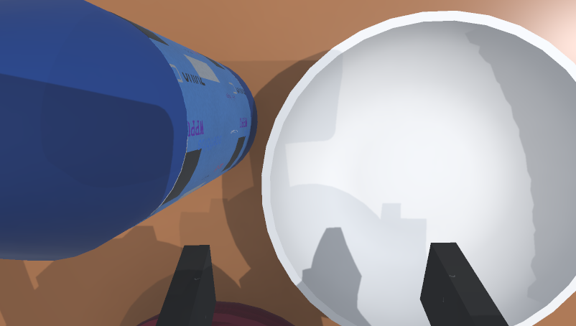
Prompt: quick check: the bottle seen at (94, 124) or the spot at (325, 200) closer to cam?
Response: bottle seen at (94, 124)

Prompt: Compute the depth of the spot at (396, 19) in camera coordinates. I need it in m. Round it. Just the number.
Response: 0.13

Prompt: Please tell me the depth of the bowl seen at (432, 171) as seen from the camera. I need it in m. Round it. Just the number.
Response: 0.16

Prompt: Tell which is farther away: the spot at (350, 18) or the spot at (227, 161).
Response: spot at (350, 18)

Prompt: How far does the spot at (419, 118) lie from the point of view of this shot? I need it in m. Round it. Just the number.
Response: 0.16

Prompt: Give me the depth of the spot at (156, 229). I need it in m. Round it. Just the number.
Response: 0.18

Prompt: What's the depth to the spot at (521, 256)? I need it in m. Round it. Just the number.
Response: 0.15

